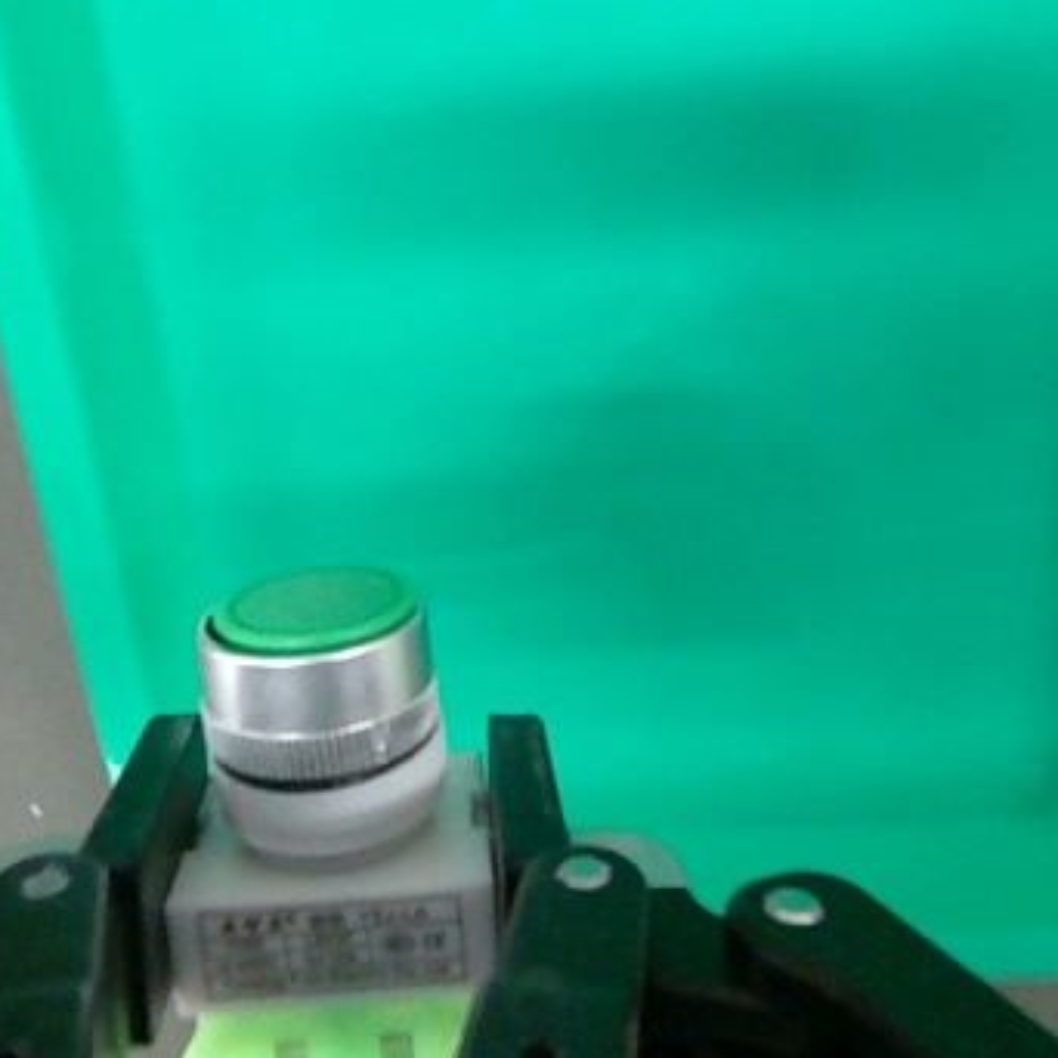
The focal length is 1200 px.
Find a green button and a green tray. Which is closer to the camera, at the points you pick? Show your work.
Green button: at (307, 614), depth: about 13.7 cm
Green tray: at (694, 143), depth: about 24.5 cm
Comparison: 13.7 < 24.5
Closer: green button
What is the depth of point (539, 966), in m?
0.099
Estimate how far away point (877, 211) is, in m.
0.247
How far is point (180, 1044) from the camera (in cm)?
33.5
